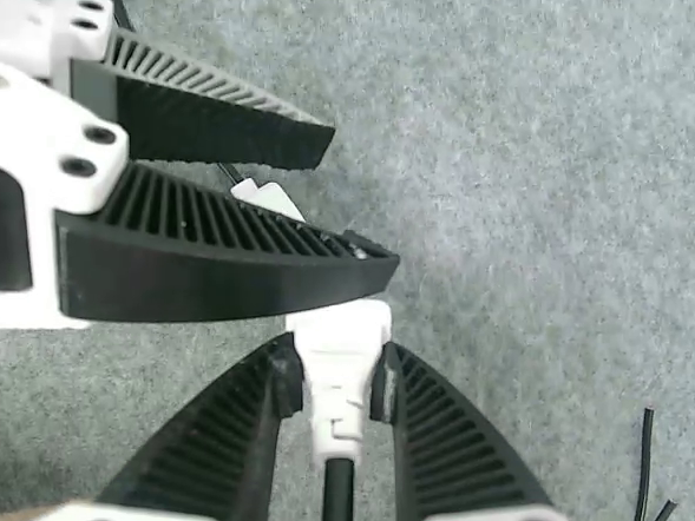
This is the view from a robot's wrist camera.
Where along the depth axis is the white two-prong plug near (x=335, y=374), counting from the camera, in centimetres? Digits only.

12.6

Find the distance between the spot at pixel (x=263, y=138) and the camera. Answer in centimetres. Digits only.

15.3

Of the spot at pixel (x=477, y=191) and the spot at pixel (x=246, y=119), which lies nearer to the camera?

spot at pixel (x=246, y=119)

